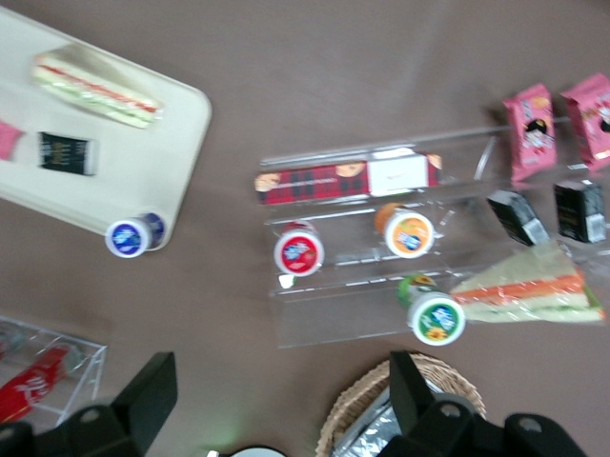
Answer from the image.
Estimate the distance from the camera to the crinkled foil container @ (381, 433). 0.583 metres
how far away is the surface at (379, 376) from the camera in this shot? 0.605 metres
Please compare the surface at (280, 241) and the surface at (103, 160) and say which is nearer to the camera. the surface at (280, 241)
